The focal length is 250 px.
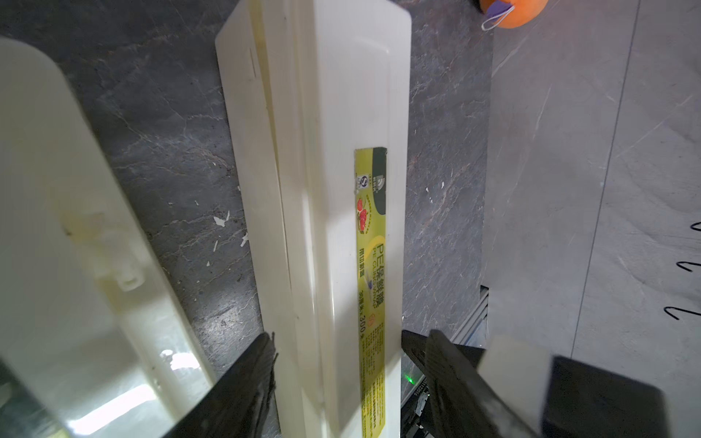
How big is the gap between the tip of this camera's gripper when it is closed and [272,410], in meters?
0.201

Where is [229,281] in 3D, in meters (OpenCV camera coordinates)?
(-0.092, 0.052, 0.188)

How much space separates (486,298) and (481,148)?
1.296 ft

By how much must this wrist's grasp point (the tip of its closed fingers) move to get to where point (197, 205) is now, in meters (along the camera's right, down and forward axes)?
(-0.104, -0.053, 0.072)

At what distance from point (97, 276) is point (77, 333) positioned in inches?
0.61

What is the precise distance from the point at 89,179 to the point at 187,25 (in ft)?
0.405

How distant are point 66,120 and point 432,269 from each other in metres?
0.421

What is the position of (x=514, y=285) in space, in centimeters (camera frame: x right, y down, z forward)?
(41.0, 17.6, 60.8)

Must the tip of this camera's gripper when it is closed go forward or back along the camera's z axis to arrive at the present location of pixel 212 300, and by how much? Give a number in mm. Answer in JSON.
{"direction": "forward", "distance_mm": 87}

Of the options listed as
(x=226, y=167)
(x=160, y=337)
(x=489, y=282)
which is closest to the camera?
(x=160, y=337)

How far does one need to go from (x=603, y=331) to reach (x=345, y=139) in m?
0.723

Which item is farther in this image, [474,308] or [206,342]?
[474,308]

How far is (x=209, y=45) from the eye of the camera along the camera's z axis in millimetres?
159

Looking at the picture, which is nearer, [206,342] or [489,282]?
[206,342]

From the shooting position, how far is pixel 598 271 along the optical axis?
1.604 ft

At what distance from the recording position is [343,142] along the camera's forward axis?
102 mm

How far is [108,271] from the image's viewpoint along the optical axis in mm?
79

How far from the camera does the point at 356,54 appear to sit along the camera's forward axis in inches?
3.73

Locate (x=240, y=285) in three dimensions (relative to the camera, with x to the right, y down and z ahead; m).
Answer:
(-0.087, 0.056, 0.194)

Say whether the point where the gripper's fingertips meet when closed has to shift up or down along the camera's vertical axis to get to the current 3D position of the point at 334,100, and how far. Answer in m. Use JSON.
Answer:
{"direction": "up", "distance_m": 0.089}

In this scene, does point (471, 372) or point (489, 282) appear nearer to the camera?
point (471, 372)

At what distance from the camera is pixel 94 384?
0.254 feet

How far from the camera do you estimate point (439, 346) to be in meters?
0.082

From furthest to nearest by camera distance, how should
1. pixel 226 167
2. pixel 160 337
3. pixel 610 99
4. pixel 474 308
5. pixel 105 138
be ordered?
pixel 474 308, pixel 610 99, pixel 226 167, pixel 105 138, pixel 160 337

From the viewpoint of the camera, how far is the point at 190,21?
0.494 ft

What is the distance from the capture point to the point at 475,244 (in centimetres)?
54.2

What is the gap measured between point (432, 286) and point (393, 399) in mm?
252
